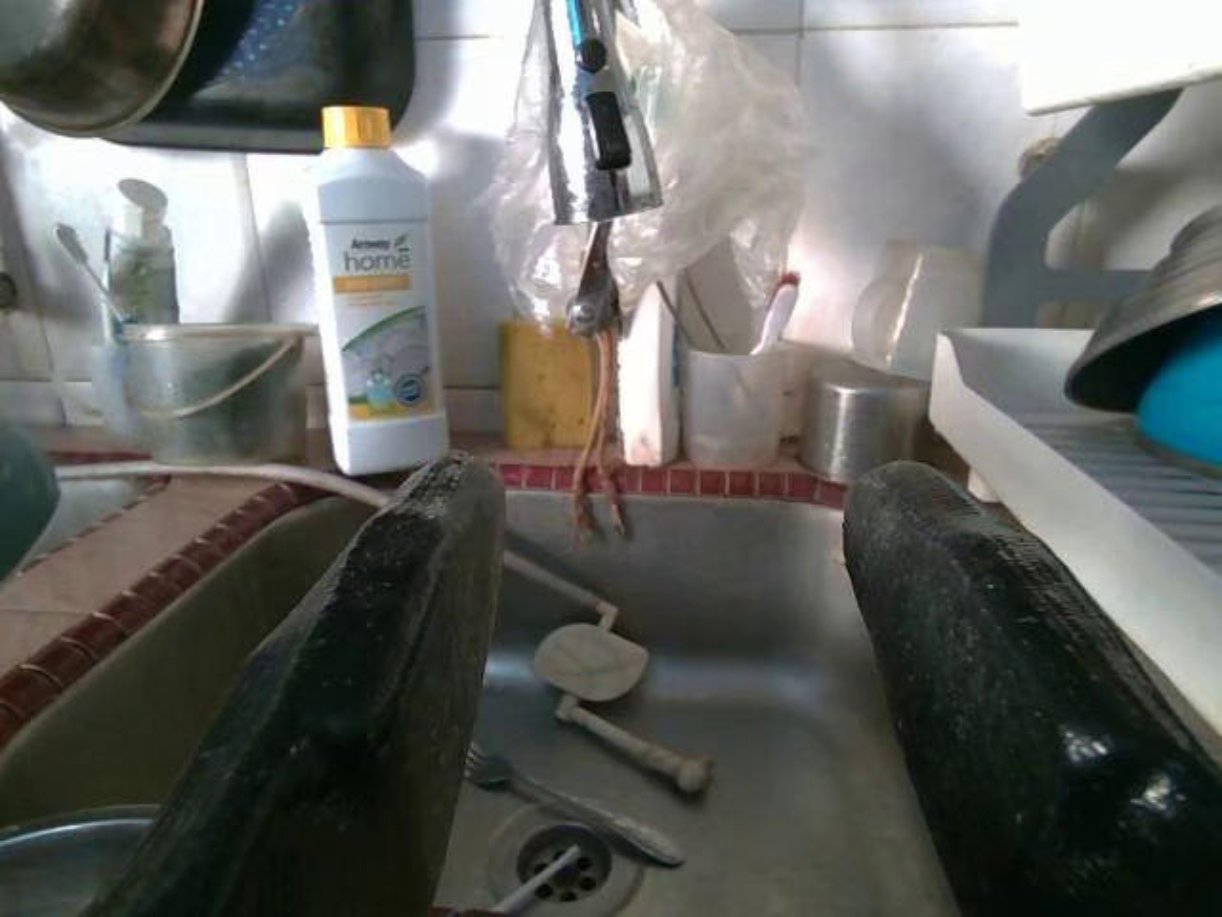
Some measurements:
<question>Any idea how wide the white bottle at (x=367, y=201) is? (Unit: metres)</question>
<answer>0.072 metres</answer>
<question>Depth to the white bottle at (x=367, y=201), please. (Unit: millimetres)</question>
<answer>467 millimetres</answer>
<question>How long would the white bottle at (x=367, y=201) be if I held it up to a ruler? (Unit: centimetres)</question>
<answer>23.0 centimetres</answer>
